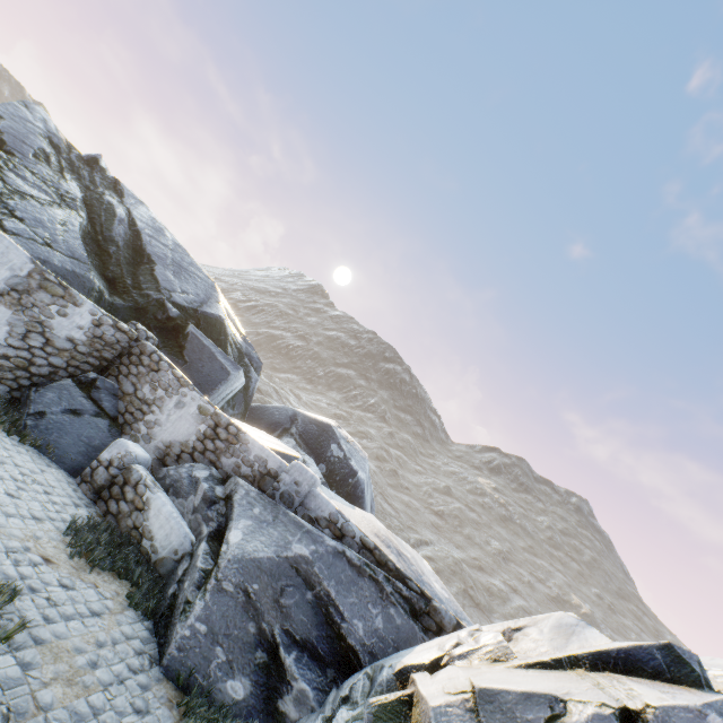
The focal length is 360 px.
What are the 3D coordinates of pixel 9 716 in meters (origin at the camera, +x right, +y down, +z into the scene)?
(-3.25, 3.29, 3.34)

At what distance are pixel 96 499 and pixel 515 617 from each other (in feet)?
134

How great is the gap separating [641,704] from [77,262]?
47.0 ft

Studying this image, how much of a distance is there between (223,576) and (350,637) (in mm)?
2345

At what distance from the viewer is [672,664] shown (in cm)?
416

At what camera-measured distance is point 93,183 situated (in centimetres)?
1484

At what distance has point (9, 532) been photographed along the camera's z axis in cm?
521

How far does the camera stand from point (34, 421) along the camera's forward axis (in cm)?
794

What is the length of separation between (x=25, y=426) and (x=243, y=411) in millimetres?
10480

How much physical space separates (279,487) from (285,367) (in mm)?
73420

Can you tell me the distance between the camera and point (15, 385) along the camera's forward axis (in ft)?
27.1

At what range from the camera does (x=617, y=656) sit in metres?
4.31

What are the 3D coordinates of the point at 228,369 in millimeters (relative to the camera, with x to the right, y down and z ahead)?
(-4699, 300, 12797)

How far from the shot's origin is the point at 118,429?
897 cm

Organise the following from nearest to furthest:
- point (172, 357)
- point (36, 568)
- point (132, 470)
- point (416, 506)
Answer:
point (36, 568)
point (132, 470)
point (172, 357)
point (416, 506)

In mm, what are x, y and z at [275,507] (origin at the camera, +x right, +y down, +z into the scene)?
(-1720, 2912, 7195)

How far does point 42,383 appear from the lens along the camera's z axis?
8648 mm

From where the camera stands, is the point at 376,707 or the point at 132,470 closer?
the point at 376,707

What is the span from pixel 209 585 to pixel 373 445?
55.3 m

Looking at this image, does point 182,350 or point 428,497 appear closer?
point 182,350

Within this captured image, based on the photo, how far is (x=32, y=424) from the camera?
25.9 feet

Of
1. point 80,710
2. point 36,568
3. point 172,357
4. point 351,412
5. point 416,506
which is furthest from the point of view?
point 351,412

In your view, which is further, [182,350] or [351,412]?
[351,412]
